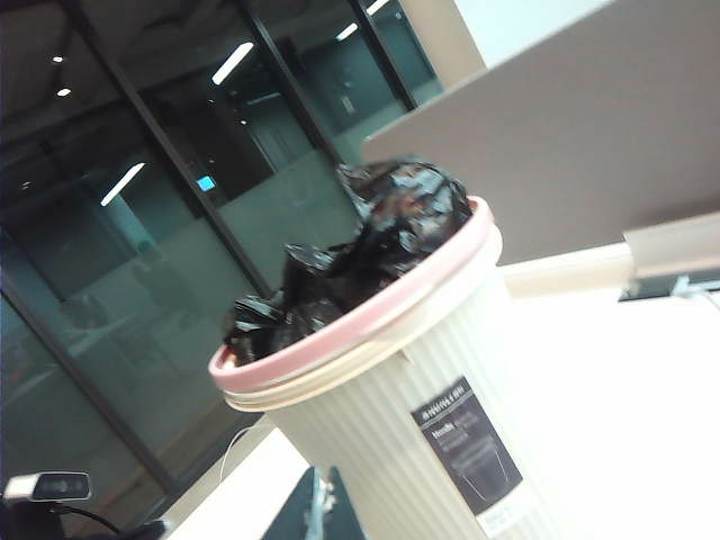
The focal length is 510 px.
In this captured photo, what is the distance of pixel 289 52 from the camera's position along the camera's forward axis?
148.64 inches

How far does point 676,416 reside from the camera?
0.467 meters

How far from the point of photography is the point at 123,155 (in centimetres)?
305.1

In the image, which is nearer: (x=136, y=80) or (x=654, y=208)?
(x=654, y=208)

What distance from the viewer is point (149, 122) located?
3052mm

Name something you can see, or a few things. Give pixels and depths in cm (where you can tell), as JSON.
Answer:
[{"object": "black garbage bag", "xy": [371, 241], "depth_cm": 34.3}, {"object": "ring lid", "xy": [371, 311]}]

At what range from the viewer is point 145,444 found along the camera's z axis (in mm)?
2754

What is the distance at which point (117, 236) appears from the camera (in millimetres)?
2917

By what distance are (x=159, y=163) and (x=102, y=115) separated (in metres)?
0.406

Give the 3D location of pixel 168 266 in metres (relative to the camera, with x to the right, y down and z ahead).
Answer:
(-1.167, -0.014, 3.018)

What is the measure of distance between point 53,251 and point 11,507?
270.8cm

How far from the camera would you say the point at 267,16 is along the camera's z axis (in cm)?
372.4

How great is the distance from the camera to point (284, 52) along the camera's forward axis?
12.262 ft

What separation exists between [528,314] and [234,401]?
1.804ft

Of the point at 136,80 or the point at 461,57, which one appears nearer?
the point at 461,57

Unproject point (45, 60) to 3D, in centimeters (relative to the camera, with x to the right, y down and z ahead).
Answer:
(-180.0, -116.9, 287.2)

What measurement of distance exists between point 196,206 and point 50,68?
1.082 metres

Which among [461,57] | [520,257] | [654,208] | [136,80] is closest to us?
[654,208]
